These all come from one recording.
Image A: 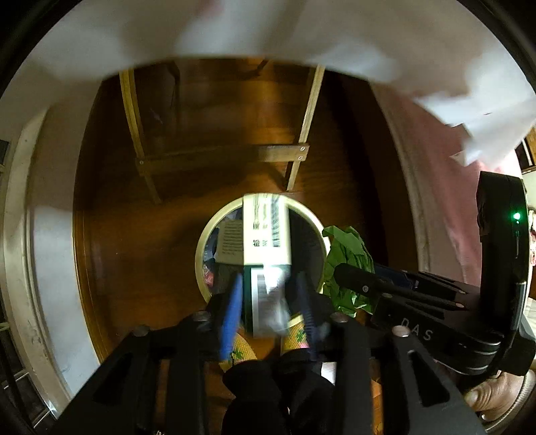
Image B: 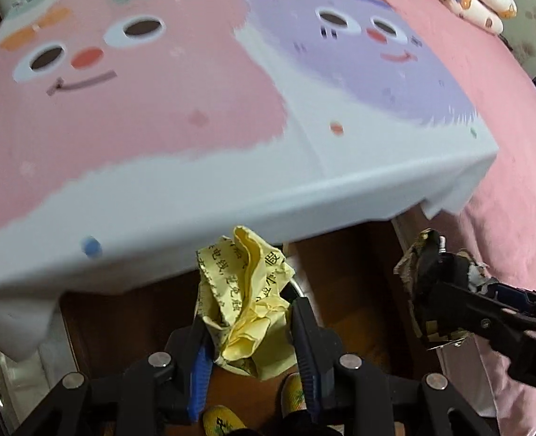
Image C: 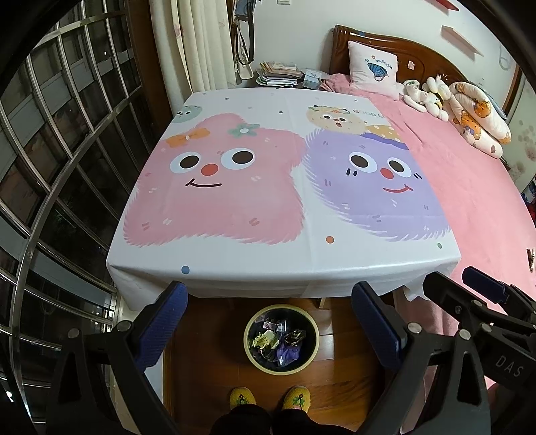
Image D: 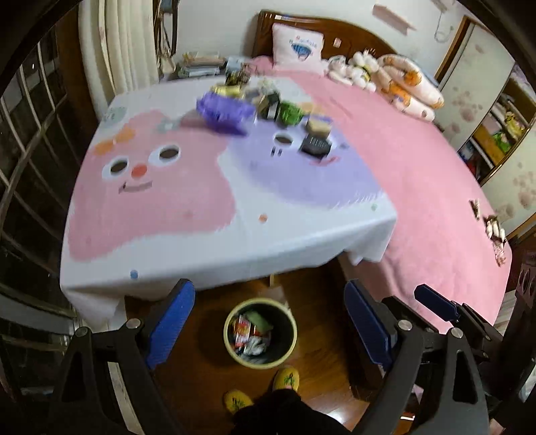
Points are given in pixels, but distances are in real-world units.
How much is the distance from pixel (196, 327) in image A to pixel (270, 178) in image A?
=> 0.584 m
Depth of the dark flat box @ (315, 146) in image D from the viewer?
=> 0.423 m
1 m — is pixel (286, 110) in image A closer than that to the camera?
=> Yes
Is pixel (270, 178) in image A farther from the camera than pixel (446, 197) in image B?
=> Yes
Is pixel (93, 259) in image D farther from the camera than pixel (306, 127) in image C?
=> No
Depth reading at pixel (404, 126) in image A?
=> 0.384 m
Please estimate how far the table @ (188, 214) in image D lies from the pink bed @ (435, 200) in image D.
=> 0.964 m
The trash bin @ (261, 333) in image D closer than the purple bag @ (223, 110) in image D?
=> No
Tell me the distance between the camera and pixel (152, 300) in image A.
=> 0.508 m
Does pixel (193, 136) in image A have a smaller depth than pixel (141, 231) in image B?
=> No
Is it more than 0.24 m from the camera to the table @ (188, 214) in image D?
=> Yes
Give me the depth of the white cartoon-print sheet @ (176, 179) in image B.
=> 0.194 m
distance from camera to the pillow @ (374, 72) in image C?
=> 0.896 m
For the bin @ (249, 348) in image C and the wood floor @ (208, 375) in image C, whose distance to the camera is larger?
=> The wood floor
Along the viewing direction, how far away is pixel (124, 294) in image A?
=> 0.488 m
